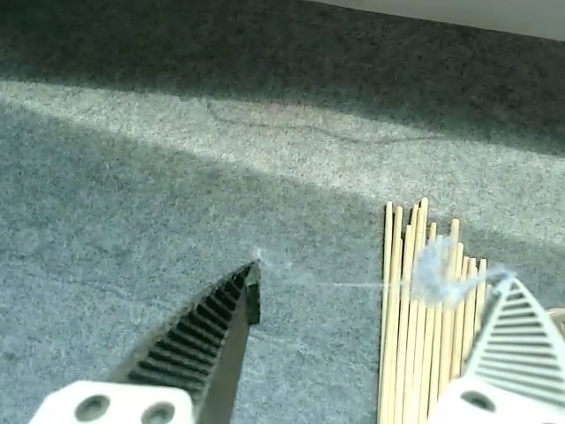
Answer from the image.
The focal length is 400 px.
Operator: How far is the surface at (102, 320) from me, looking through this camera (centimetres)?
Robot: 30.0 centimetres
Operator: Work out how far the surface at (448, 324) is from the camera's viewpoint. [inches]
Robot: 10.7 inches
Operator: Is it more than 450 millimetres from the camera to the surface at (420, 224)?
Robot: No
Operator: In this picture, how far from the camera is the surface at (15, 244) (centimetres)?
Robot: 32.2 centimetres
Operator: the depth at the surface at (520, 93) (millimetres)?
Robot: 322 millimetres
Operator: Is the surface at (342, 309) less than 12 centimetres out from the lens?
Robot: No
